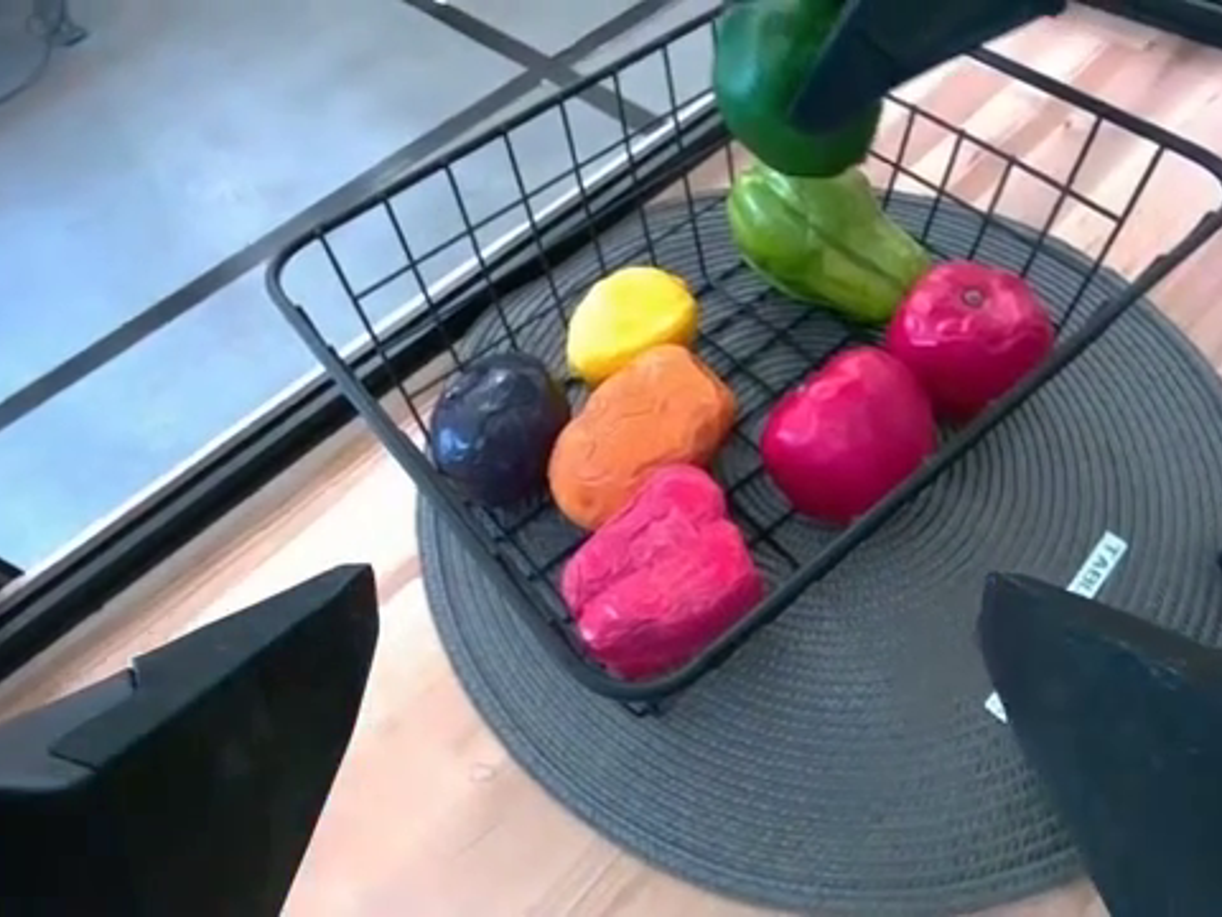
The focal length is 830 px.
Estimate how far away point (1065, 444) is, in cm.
36.4
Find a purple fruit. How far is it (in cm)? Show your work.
Location: (495, 419)
Edges: (473, 499), (520, 353)
Size in pixels = √((520 − 473)² + (499 − 353)²) = 153 px
Physical size ≈ 6.4 cm
Depth = focal length × physical size / size in pixels = 830 × 6.4 / 153 = 34.7 cm
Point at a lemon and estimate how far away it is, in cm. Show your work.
Location: (635, 322)
Edges: (566, 345), (690, 291)
Size in pixels = √((690 − 566)² + (345 − 291)²) = 135 px
Physical size ≈ 6.2 cm
Depth = focal length × physical size / size in pixels = 830 × 6.2 / 135 = 38.1 cm
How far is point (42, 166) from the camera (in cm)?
203.3
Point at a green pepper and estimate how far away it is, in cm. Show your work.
Location: (823, 243)
Edges: (776, 287), (867, 184)
Size in pixels = √((867 − 776)² + (287 − 184)²) = 137 px
Physical size ≈ 6.1 cm
Depth = focal length × physical size / size in pixels = 830 × 6.1 / 137 = 37.0 cm
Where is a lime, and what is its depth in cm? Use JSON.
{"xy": [790, 75], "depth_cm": 24.7}
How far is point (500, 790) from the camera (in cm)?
30.9
